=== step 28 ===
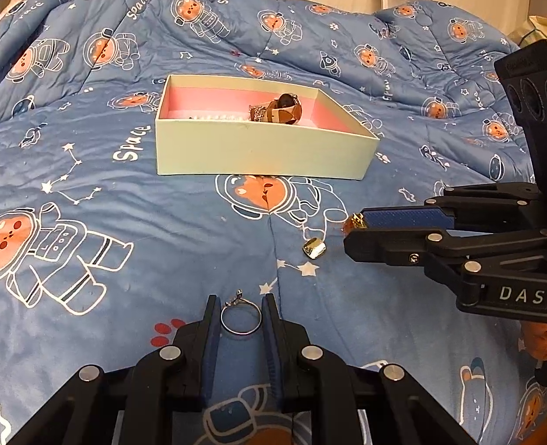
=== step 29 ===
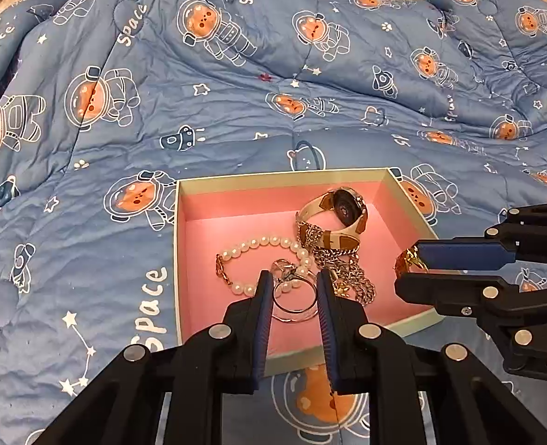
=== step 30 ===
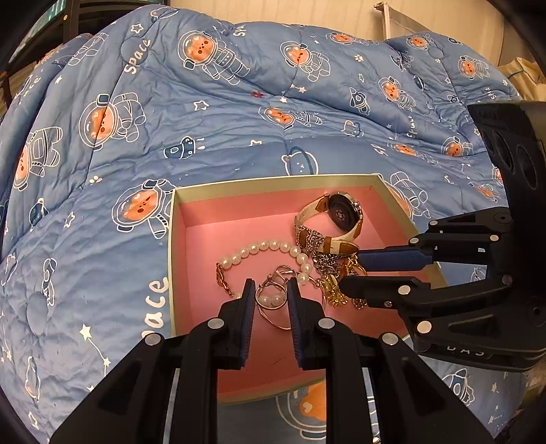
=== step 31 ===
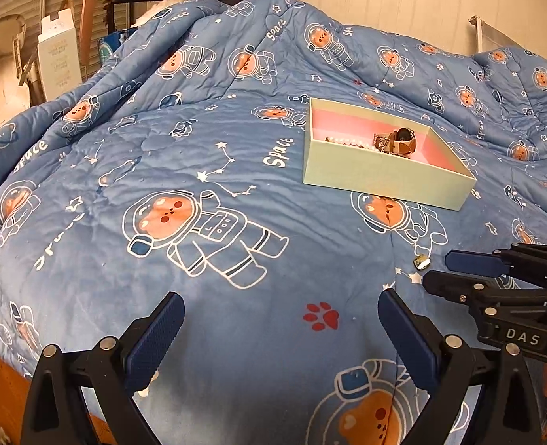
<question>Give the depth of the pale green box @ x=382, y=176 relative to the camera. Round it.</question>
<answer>About 22 centimeters from the camera.</answer>
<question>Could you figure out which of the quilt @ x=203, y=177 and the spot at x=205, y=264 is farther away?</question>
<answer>I think the quilt @ x=203, y=177.</answer>
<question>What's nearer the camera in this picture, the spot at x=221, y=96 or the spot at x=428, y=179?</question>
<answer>The spot at x=428, y=179 is closer.</answer>
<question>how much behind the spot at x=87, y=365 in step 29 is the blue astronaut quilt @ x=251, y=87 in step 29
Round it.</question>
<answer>25 centimeters, approximately.</answer>
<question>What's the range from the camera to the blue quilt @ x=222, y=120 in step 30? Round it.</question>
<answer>Looks like 29 centimeters.</answer>
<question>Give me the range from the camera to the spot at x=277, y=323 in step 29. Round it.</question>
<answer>20 centimeters, roughly.</answer>
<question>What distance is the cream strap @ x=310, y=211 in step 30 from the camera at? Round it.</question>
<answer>It's about 20 centimeters away.</answer>
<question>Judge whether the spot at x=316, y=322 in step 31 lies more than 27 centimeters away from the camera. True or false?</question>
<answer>false</answer>
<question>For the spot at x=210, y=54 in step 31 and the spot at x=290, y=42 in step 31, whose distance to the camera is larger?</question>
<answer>My answer is the spot at x=290, y=42 in step 31.</answer>
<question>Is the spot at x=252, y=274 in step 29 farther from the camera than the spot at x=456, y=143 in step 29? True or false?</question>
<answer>false</answer>
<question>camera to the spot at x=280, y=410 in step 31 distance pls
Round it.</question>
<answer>Depth: 9 centimeters.</answer>
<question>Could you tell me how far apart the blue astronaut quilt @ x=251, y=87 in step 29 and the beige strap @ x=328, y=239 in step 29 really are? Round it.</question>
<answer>About 30 centimeters, straight-line.</answer>
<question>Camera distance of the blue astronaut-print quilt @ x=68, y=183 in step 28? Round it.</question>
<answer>The camera is 17 centimeters from the blue astronaut-print quilt @ x=68, y=183 in step 28.</answer>
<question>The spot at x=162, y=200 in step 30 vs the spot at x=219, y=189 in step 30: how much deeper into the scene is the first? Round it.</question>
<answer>That's about 4 centimeters.</answer>
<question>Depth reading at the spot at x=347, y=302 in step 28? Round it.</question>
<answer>Maybe 15 centimeters.</answer>
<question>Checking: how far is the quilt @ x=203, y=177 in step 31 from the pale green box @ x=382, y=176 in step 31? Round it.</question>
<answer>They're about 17 centimeters apart.</answer>
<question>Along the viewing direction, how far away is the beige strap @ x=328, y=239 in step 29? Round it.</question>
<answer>Maybe 22 centimeters.</answer>
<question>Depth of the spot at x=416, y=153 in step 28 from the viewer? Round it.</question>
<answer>It's about 35 centimeters away.</answer>
